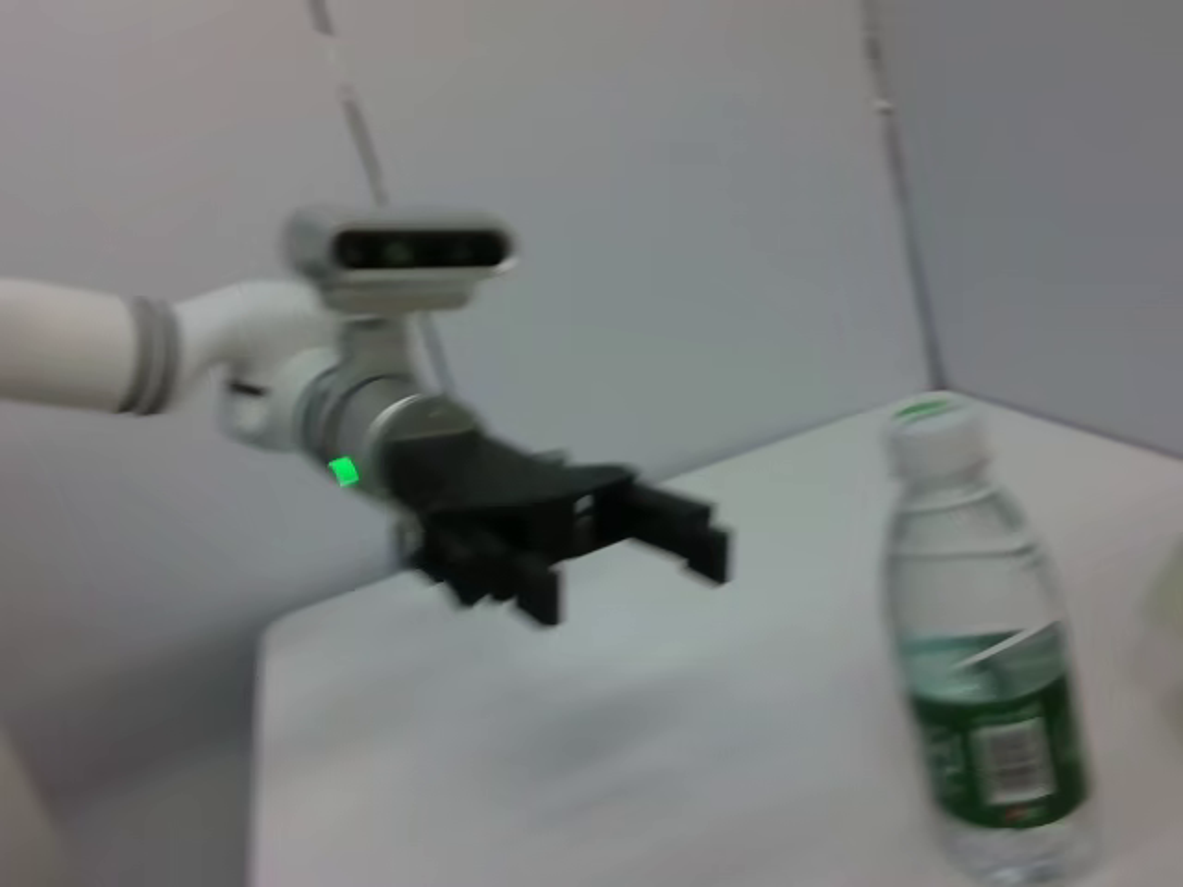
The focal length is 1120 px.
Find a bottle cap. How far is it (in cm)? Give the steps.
Location: (938, 429)
Opposite edges: (890, 446), (982, 424)
Apparent span = sqrt((982 - 890)**2 + (446 - 424)**2) = 95 px
Real span ~ 3.0 cm
Distance = focal length * real span / apparent span = 1120 * 3.0 / 95 = 35.4 cm
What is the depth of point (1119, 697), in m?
0.503
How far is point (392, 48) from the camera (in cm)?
80.7
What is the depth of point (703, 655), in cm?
63.8
